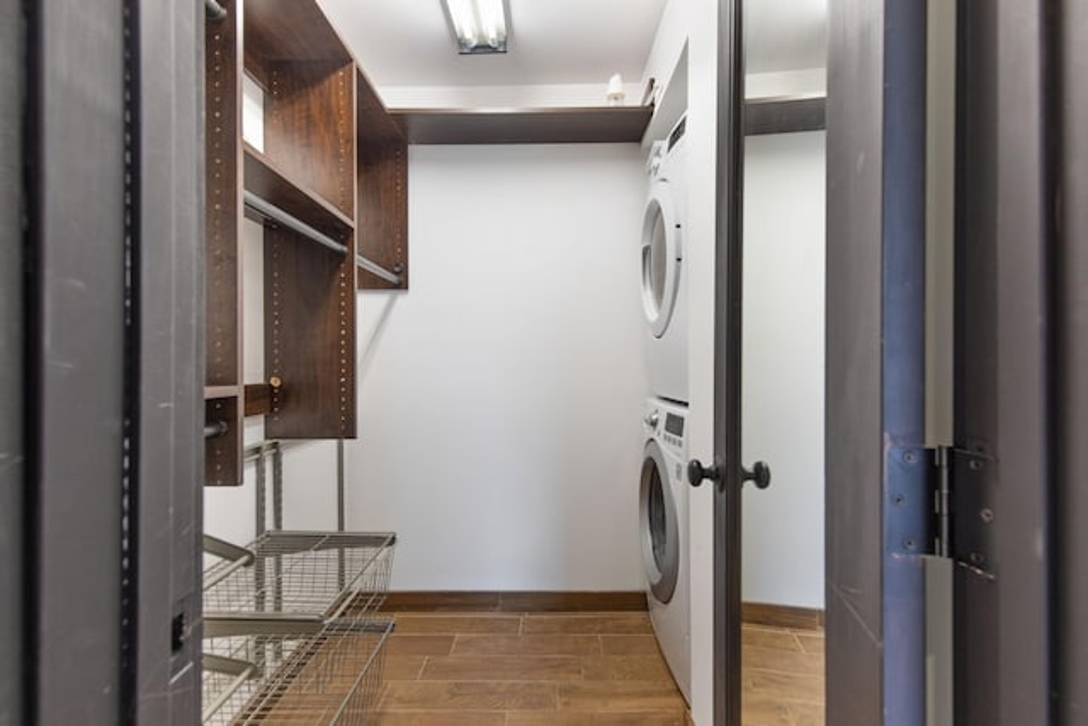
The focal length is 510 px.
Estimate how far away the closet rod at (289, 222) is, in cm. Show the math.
Edges: (243, 197), (345, 254)
True span ~ 33.1 cm
Apparent span = sqrt((345 - 243)**2 + (254 - 197)**2) = 117 px
Depth = focal length * true span / apparent span = 510 * 33.1 / 117 = 144.3 cm
